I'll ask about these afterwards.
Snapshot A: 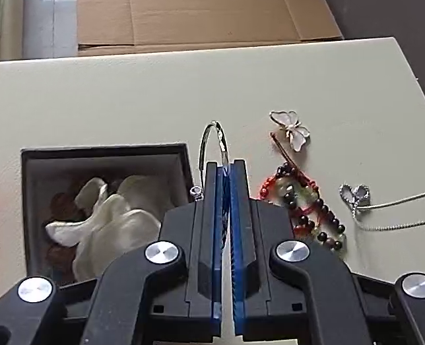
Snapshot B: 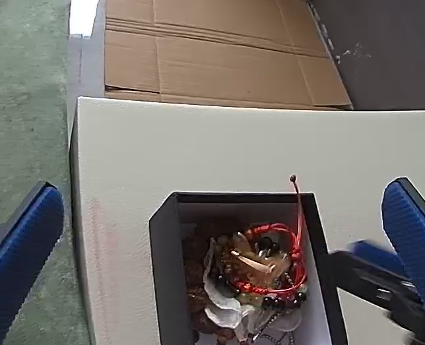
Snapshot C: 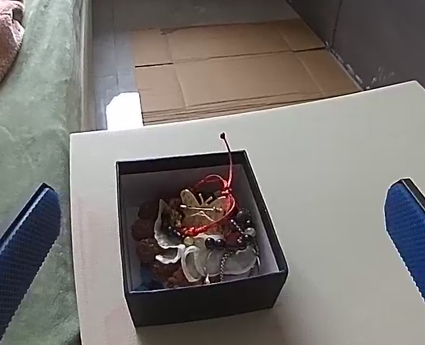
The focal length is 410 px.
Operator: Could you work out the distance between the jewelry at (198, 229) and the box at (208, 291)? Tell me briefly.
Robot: Best guess: 5.2 cm.
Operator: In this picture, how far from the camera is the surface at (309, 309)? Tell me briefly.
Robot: It's 29.7 cm away.
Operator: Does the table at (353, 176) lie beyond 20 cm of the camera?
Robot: Yes.
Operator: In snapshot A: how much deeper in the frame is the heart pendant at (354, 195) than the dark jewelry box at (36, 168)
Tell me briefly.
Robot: It's 10.5 cm farther away.
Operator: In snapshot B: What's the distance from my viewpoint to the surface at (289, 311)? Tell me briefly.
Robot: It's 26.5 cm away.
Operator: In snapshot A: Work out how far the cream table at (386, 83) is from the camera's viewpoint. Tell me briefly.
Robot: It's 39.7 cm away.
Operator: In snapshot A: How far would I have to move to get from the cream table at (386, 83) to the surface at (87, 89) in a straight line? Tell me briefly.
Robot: That's roughly 30.1 cm.
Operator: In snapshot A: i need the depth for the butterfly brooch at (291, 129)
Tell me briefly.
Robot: 34.5 cm or so.
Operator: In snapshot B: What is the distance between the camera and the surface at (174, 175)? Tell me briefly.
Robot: That's 31.6 cm.
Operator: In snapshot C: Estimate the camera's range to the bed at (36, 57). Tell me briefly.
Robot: Approximately 50.9 cm.
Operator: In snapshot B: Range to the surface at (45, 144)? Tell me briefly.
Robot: It's about 28.6 cm away.
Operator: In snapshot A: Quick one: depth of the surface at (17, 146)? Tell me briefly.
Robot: I'd say 28.1 cm.
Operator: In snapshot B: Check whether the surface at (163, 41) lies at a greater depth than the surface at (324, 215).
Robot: Yes.
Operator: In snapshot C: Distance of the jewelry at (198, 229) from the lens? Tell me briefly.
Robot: 29.0 cm, roughly.
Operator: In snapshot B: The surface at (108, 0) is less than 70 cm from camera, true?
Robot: No.
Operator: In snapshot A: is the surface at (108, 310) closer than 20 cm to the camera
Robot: Yes.
